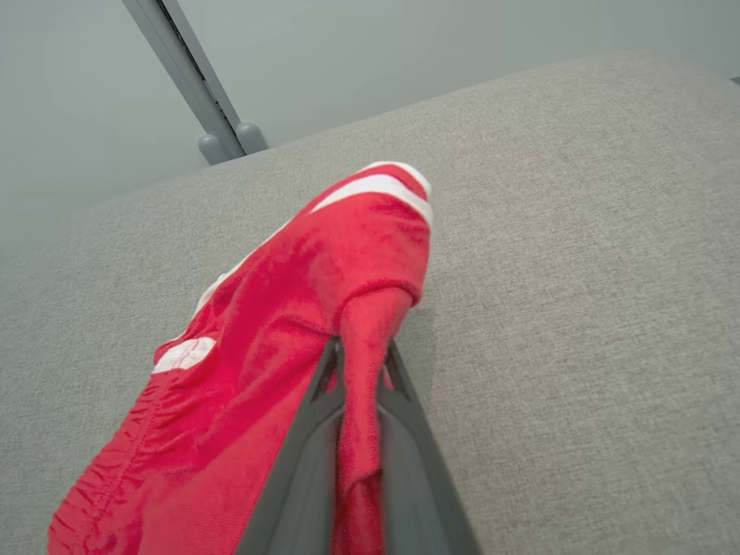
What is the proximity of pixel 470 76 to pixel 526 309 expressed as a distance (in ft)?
1.873

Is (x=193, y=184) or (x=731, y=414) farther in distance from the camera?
(x=193, y=184)

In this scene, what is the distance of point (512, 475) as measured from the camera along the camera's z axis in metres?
0.145

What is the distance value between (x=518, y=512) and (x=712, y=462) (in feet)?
0.244

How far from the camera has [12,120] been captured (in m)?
0.578

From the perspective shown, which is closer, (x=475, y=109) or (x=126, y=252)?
(x=126, y=252)

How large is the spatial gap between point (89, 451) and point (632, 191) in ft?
1.079

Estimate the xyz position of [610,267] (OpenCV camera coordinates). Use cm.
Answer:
(11.9, -0.4, 19.3)

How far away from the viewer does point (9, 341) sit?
253 mm

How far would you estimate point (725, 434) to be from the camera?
141 millimetres

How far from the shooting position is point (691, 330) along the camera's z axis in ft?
0.548

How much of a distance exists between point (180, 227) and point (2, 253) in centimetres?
22.2

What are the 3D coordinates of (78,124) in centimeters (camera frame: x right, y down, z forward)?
(-47.1, -24.8, 60.2)

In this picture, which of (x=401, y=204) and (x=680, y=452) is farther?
(x=680, y=452)

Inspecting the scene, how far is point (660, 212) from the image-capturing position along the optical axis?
8.23 inches

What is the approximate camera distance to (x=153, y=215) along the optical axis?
0.319 metres

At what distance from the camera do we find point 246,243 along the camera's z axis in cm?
26.0
